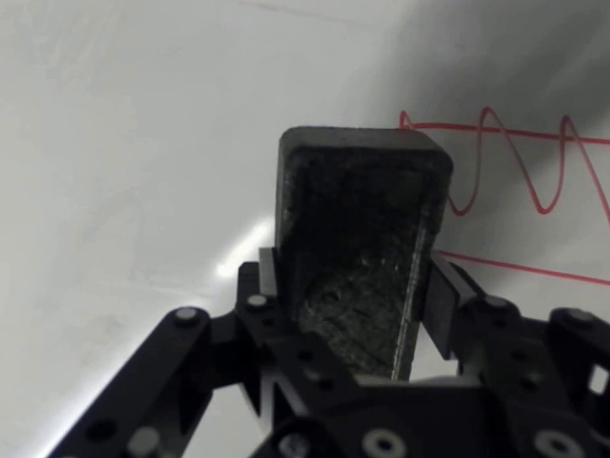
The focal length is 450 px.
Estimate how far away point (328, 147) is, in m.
0.135
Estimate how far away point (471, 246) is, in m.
0.207
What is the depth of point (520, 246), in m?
0.202
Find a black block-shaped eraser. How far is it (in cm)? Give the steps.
Pixel: (363, 187)
Edges: (275, 237), (427, 258)
Apparent span = sqrt((427 - 275)**2 + (258 - 237)**2) = 153 px
True span ~ 4.9 cm
Distance from the camera = focal length * true span / apparent span = 450 * 4.9 / 153 = 14.4 cm
